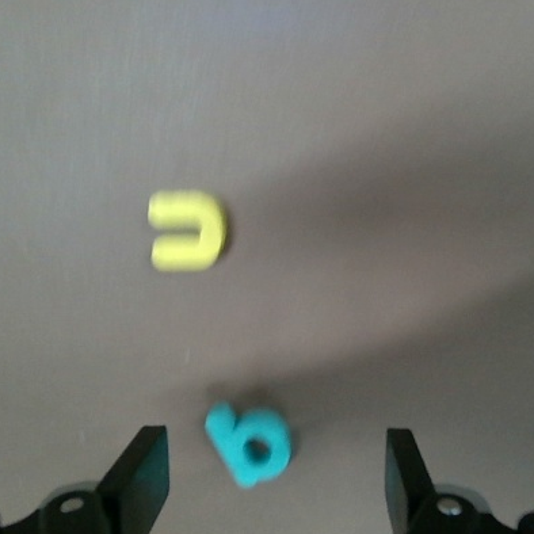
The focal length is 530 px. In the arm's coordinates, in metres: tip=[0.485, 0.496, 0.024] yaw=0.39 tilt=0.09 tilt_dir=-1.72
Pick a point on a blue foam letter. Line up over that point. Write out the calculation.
Blue foam letter: pixel (252, 442)
Spot straight below the gripper: (289, 405)
Gap right in the image: about -0.013 m
Gap up in the image: about -0.014 m
Image right, in the arm's axes = (cos(yaw), sin(yaw)) = (cos(0.39), sin(0.39)) = (0.925, 0.380)
Image up, in the arm's axes = (-sin(yaw), cos(yaw)) = (-0.380, 0.925)
Move = gap right * image right + gap up * image up = -0.013 * (0.925, 0.380) + (-0.014) * (-0.380, 0.925) = (-0.007, -0.018) m
Target = tip + move = (0.485, 0.496) + (-0.007, -0.018) = (0.478, 0.478) m
Distance to move = sqrt((-0.007)^2 + (-0.018)^2) = 0.019 m
Lined up before the move (within 0.02 m)? 0.019 < 0.02, so yes
